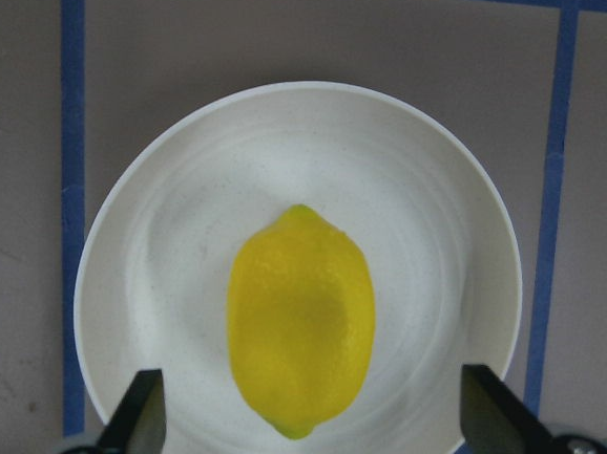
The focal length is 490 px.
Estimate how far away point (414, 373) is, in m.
0.25
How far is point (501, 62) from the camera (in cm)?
23.9
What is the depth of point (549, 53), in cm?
24.1
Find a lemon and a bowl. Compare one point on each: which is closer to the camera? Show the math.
Lemon: at (299, 297), depth ≈ 17.9 cm
Bowl: at (347, 150), depth ≈ 22.8 cm
Compare the depths: 17.9 < 22.8
Closer to the camera: lemon
